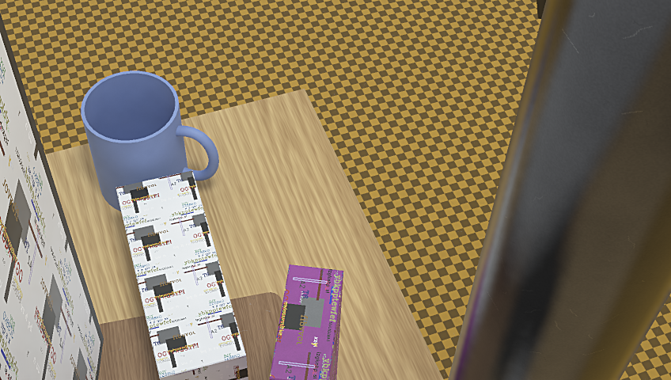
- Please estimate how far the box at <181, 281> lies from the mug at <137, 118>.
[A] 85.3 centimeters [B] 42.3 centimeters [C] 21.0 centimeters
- C
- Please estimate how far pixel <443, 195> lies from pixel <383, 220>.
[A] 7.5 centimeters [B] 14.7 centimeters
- B
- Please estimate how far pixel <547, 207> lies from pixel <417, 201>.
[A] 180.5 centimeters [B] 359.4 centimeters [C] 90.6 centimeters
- A
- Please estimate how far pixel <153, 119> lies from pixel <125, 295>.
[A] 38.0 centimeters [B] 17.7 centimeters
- B
